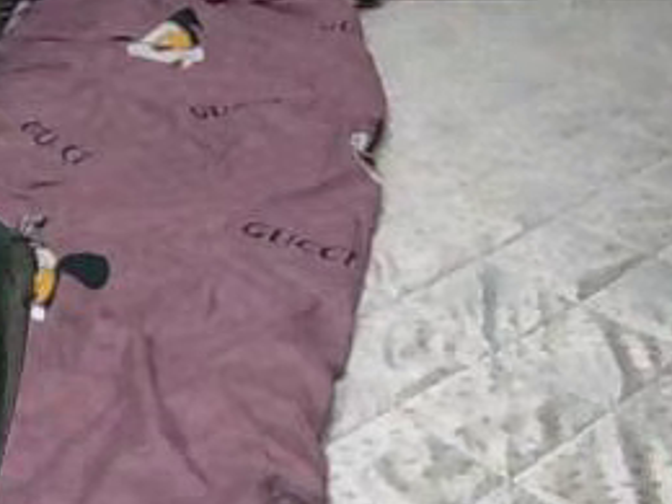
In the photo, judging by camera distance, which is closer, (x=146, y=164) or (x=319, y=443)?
(x=319, y=443)

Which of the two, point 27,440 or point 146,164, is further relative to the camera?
point 146,164

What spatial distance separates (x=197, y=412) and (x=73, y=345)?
0.125 m

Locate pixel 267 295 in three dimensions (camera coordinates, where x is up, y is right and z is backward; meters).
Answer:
(-0.031, -0.051, -0.764)

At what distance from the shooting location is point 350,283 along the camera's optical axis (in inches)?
31.47

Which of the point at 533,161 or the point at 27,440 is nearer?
the point at 27,440

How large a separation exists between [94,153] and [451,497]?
0.497 m

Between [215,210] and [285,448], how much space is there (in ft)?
0.968

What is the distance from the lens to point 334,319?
0.756 meters

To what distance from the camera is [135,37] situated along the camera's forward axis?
1.139 metres

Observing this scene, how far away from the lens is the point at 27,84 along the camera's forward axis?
42.12 inches

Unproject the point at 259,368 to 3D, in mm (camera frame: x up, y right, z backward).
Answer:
(-75, -51, -686)

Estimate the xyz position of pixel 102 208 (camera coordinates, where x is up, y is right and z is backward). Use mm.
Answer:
(37, -197, -873)

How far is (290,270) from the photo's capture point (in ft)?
2.607

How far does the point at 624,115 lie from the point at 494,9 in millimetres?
331

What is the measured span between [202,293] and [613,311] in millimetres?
298

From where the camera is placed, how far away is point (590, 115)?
3.465ft

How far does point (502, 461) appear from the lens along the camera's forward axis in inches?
25.37

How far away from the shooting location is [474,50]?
121.3 centimetres

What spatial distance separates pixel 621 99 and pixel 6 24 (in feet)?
2.466

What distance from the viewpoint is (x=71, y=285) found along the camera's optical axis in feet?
2.558
